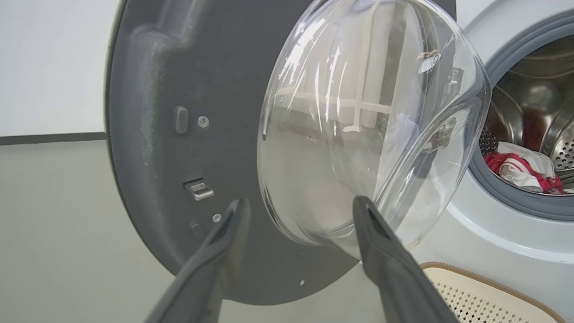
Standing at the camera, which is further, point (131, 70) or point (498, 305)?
point (498, 305)

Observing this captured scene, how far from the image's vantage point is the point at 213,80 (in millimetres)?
133

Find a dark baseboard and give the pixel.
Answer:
(32, 138)

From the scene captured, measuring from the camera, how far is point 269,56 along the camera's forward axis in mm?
152

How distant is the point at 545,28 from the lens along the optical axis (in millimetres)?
316

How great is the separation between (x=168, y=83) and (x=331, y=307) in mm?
598

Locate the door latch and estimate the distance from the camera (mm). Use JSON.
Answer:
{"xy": [199, 189], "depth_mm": 141}

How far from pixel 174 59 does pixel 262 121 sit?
0.198ft

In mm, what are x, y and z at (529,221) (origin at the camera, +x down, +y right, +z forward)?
(106, 422, 417)

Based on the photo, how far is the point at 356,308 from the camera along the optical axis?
22.47 inches

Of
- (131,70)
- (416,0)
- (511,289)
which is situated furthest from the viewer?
(511,289)

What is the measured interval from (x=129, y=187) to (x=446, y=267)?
58.7 centimetres

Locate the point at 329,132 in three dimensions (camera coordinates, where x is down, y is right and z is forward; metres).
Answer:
(-0.020, 0.030, 0.185)

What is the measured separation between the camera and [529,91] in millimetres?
564

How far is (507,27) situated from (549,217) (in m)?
0.320

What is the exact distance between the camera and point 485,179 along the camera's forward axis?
0.435 meters

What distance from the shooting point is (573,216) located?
37.5 cm

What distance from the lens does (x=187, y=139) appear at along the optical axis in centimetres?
13.0

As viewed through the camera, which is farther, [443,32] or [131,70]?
[443,32]
